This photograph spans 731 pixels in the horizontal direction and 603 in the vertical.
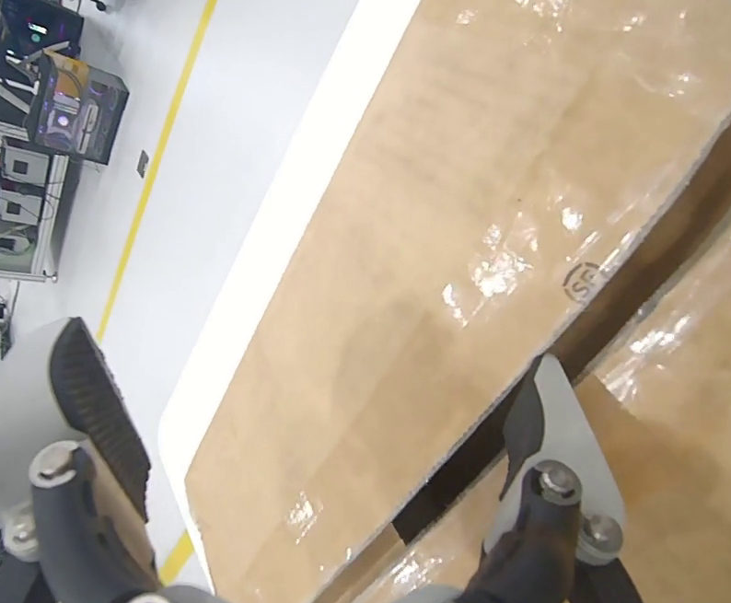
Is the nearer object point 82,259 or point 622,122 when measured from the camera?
point 622,122

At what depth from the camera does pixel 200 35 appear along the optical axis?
6.089 feet

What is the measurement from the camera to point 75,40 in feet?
9.774

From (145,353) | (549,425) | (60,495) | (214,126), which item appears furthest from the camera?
(145,353)

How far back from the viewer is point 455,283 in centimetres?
13.7

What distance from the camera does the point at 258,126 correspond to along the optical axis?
5.080 ft

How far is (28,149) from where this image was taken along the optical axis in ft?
8.410

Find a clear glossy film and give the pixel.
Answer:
(571, 28)

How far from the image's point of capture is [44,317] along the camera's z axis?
318.7 cm

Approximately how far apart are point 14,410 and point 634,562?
153mm

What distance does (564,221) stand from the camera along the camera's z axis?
11.9cm

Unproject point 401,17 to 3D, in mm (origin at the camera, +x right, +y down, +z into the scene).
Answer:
(30, -234, 378)

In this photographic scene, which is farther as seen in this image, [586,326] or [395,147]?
[395,147]

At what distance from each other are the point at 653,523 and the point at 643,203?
0.263 ft

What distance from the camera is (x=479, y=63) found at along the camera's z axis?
0.513 ft

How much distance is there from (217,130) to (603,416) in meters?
1.859

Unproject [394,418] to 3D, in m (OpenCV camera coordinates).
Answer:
(0.010, 0.040, 0.150)

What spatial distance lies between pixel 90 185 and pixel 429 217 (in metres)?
3.119
